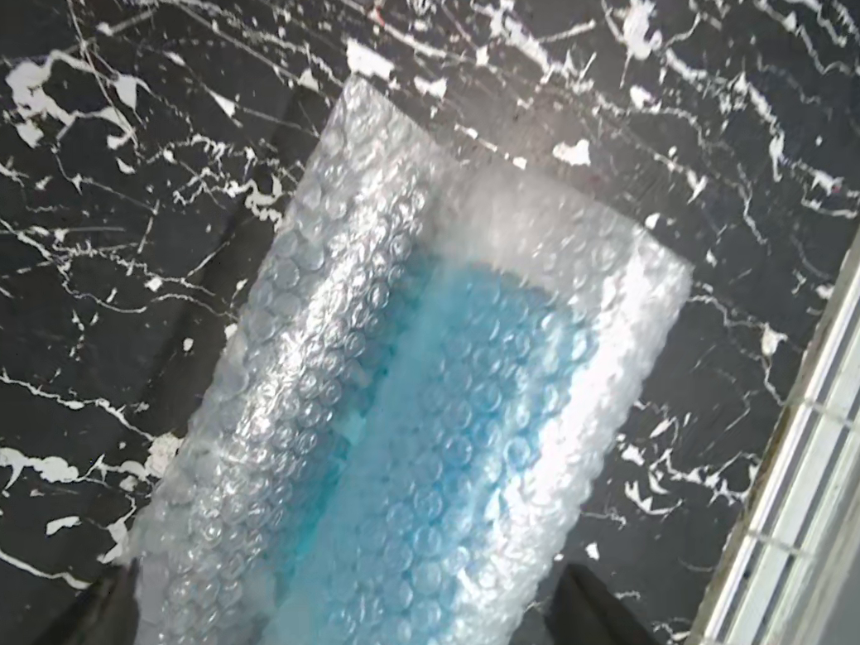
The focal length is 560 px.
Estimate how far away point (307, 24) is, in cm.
20.5
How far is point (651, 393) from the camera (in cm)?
27.5
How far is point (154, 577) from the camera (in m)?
0.208
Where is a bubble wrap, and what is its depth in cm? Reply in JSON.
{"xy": [459, 315], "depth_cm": 20.2}
